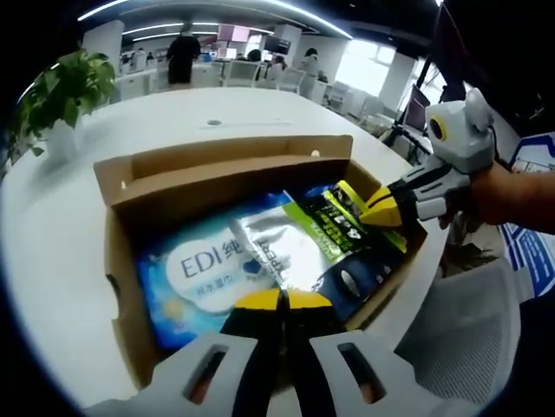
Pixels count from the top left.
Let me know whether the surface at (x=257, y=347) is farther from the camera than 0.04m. Yes
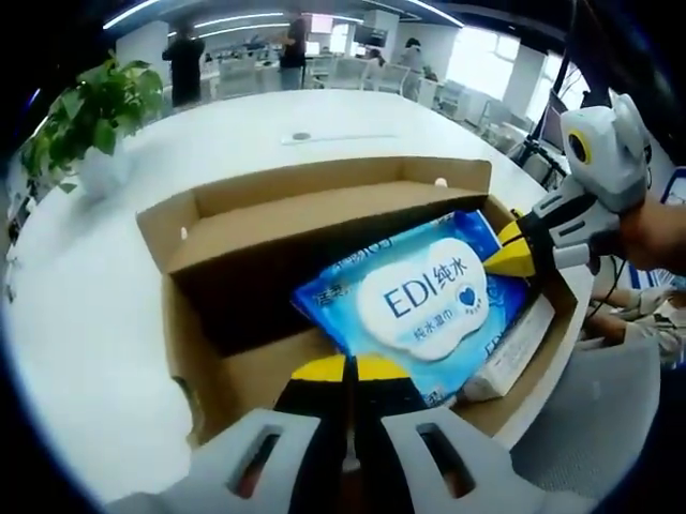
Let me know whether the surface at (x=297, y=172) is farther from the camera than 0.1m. Yes
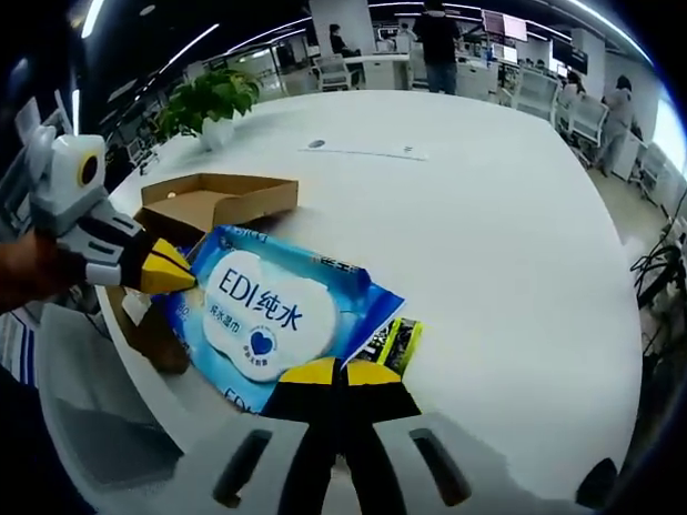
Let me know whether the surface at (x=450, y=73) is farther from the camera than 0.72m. Yes
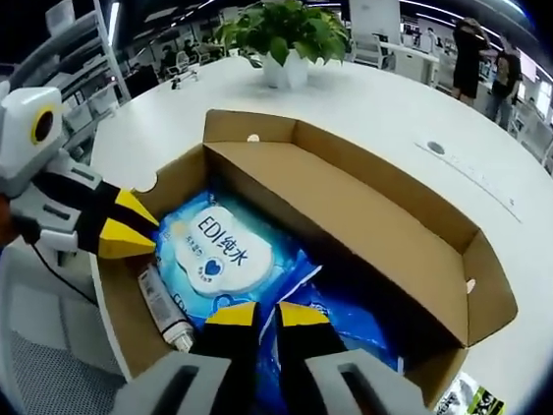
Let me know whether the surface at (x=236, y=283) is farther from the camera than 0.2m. No
